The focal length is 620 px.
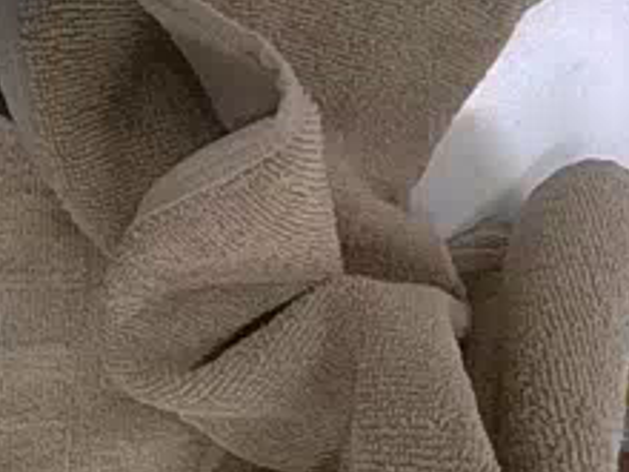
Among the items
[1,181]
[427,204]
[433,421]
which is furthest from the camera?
[427,204]

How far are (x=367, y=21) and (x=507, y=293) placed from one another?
10.0cm

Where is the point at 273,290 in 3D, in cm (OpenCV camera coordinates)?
(-1.3, 1.6, 18.3)

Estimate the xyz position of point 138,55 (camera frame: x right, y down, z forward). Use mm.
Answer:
(-51, -52, 173)

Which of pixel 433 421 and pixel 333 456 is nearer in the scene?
pixel 433 421

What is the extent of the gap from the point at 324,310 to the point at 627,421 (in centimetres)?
233.6

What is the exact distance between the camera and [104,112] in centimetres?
17.3

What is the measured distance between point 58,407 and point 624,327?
0.191 meters

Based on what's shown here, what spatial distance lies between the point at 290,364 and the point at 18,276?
0.311 ft

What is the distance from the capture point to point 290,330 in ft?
0.588

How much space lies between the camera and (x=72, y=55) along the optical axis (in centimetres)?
16.0

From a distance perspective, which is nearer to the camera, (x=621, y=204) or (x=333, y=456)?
(x=333, y=456)

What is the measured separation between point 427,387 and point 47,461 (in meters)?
0.153

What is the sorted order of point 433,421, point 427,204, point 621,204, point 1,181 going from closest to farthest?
point 433,421 → point 1,181 → point 621,204 → point 427,204

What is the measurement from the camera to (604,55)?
294 mm

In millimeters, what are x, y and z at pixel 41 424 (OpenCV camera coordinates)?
(-102, 71, 223)

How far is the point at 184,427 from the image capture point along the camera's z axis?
0.816 feet

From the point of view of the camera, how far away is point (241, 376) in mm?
179

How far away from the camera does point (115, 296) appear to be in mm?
169

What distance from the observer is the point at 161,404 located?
185 mm

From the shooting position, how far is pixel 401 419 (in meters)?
0.159

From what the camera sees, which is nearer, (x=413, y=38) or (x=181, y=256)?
(x=181, y=256)

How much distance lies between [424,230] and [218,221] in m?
0.109
